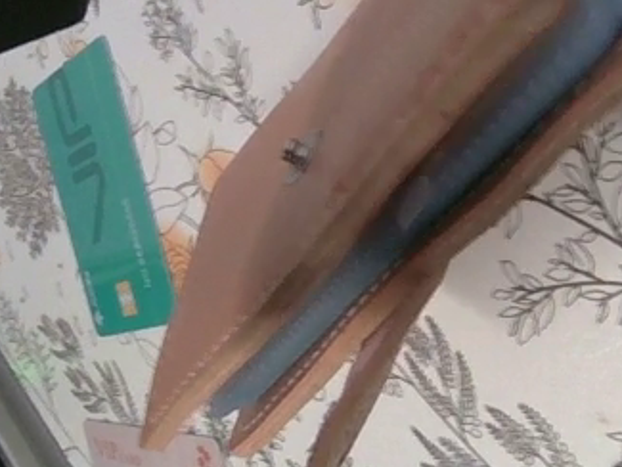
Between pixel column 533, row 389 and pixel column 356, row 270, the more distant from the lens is pixel column 533, row 389.
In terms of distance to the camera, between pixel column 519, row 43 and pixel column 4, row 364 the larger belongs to pixel column 4, row 364.
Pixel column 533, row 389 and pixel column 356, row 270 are 73 millimetres apart.
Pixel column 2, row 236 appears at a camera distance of 318 millimetres.
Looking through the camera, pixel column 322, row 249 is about 92 millimetres away.
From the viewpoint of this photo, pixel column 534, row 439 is 154 millimetres away.
